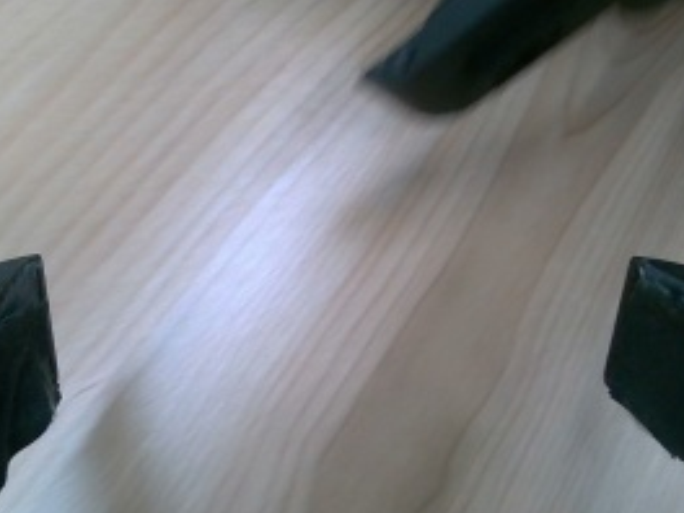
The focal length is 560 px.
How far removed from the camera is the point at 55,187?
13.2 cm

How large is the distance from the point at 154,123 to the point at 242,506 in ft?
0.318

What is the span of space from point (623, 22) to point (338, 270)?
0.398 ft

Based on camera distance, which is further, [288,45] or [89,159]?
[288,45]

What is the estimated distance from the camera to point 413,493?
0.113 meters

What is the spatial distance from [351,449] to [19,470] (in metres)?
0.067

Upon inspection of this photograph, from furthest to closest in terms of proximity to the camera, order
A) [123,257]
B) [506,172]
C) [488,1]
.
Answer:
[506,172] > [123,257] > [488,1]

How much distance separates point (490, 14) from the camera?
10.5cm

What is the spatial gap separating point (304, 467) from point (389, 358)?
0.030 meters

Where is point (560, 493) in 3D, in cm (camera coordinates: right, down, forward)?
(4.3, 4.7, 11.7)

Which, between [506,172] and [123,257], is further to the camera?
[506,172]

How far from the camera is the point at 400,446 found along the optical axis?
4.57 inches

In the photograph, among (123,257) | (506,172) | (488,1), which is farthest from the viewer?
(506,172)

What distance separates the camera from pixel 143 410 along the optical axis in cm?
11.2

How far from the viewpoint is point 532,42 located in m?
0.114

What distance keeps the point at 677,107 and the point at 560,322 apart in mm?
77

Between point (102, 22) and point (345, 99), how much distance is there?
0.248ft

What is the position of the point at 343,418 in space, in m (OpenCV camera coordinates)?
(0.000, 0.034, 0.117)

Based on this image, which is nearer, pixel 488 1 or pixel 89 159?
pixel 488 1

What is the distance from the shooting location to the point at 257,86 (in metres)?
0.154

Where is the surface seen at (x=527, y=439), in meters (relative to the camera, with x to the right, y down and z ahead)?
(0.038, 0.038, 0.120)

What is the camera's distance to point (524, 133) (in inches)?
6.16

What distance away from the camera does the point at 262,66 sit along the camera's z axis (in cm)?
15.7
